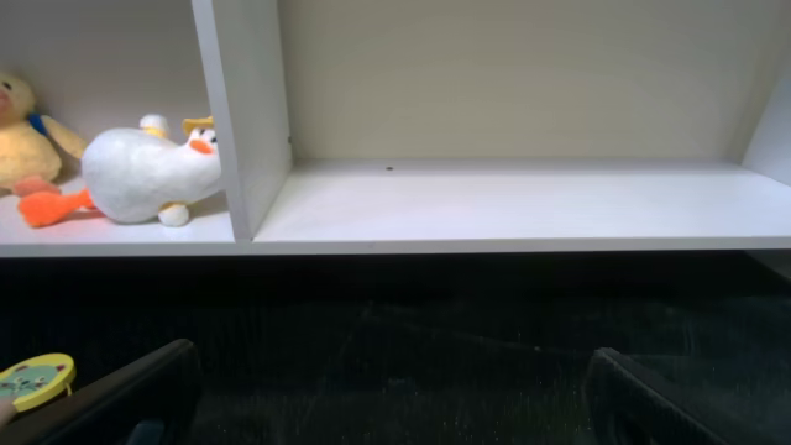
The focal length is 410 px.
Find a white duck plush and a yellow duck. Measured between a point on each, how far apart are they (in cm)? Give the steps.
White duck plush: at (150, 174), depth ≈ 30.9 cm
Yellow duck: at (29, 155), depth ≈ 37.2 cm
Difference across the image ≈ 15.2 cm
Depth difference = 37.2 - 30.9 = 6.3 cm
Straight-line distance = √(difference across the image² + depth difference²) = √(15.2² + 6.3²) = 16.5 cm
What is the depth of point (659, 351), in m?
0.330
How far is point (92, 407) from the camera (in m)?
0.067
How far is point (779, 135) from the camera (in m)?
0.434
